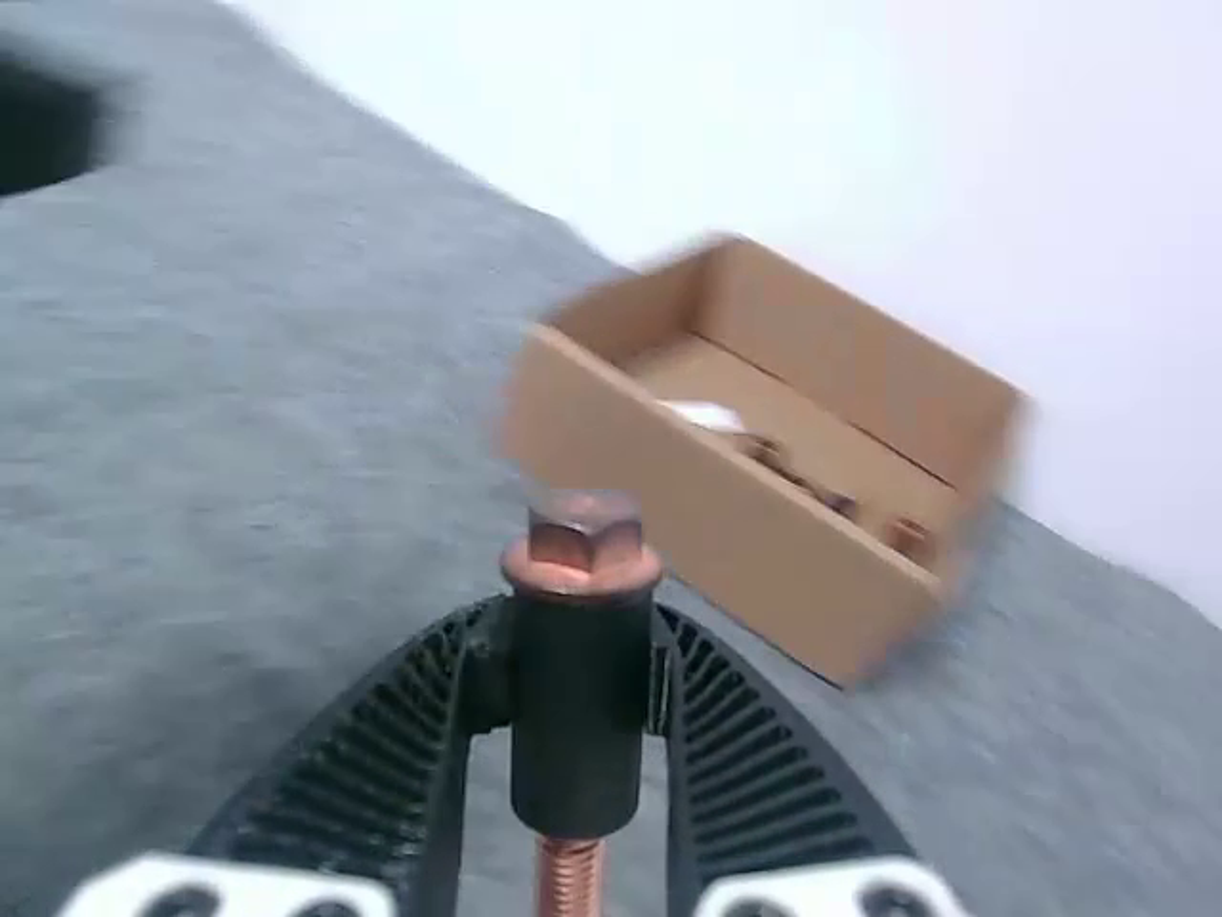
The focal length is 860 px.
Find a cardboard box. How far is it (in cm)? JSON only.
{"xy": [884, 419], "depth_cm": 47.6}
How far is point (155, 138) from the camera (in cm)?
48.6
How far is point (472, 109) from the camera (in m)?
0.578
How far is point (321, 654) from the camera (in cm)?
28.3
